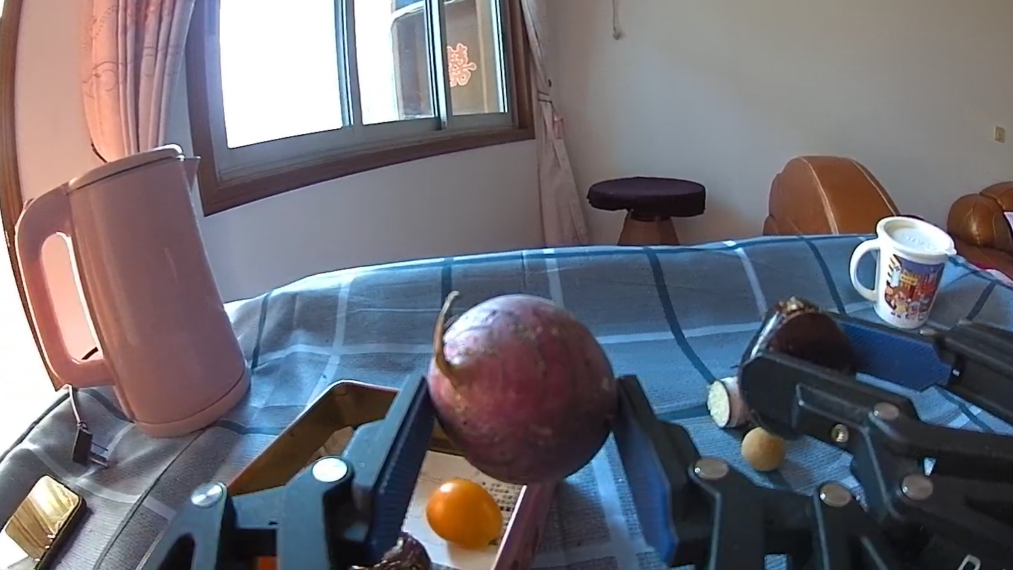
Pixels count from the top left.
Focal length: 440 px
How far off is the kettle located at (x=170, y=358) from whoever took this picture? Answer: The depth is 26.6 centimeters.
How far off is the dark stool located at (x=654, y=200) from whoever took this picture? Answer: The depth is 196.6 centimeters.
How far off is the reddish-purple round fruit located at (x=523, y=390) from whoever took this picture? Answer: The depth is 9.3 centimeters.
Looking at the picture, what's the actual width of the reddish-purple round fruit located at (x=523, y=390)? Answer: About 4.6 centimeters.
